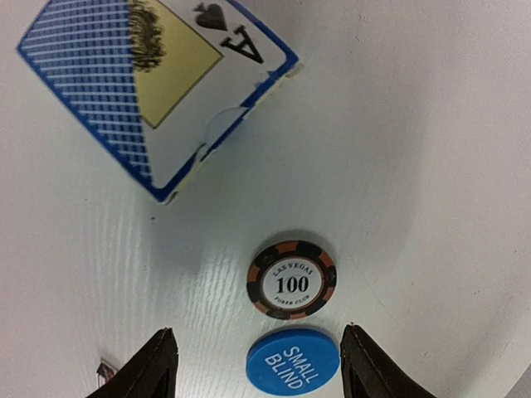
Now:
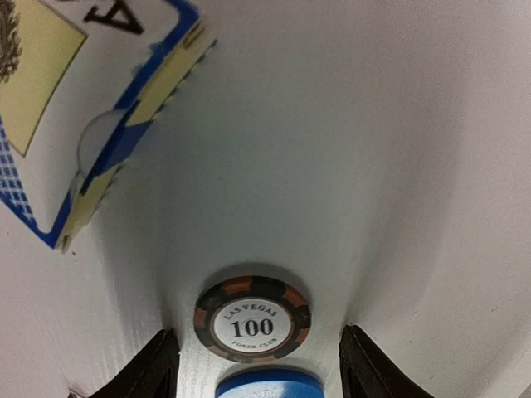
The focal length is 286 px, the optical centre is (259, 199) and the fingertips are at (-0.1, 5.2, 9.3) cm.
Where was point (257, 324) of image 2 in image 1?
[296, 281]
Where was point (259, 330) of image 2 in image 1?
[297, 287]
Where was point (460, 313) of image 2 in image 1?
[448, 291]
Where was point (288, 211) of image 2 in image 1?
[328, 193]
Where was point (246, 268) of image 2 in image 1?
[294, 234]
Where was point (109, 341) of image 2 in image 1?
[163, 301]
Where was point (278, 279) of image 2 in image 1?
[316, 245]
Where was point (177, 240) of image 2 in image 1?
[246, 208]
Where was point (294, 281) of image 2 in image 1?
[328, 247]
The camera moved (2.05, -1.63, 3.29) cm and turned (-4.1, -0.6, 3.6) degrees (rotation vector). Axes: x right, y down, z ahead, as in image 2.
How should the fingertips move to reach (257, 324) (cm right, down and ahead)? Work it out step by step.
In image 1: (296, 281)
Lens distortion: small
Without the rotation = (296, 281) rotated by (4.1, 0.6, -3.6) degrees = (303, 257)
Parallax in y = 257 - 324 = -67 px
Pixels from centre = 257 - 199 = 58 px
Depth = (focal length × move down - pixels from centre × move ahead) / parallax = (286 × (-1.63) - 58 × 3.29) / (-67) = (-466.18 - 190.82) / (-67) = -657 / (-67) = 9.8 cm
Right of the camera ≈ -0.1 cm
Down from the camera ≈ 4.6 cm
Offset = (right, down, depth) - fingertips = (-0.1, 4.6, 9.8) - (-0.1, 5.2, 9.3) = (0.0, -0.6, 0.5) cm
Would the fingertips close on that exact spot? maybe
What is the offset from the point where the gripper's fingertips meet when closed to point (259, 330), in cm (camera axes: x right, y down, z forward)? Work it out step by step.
In image 1: (297, 287)
Lens distortion: too large to triangulate
Depth ≈ 9.2 cm
Right of the camera ≈ 0.0 cm
Down from the camera ≈ 4.5 cm
Offset = (right, down, depth) - fingertips = (0.0, 4.5, 9.2) - (-0.1, 5.2, 9.3) = (0.1, -0.7, -0.1) cm
Would the fingertips close on that exact spot? yes
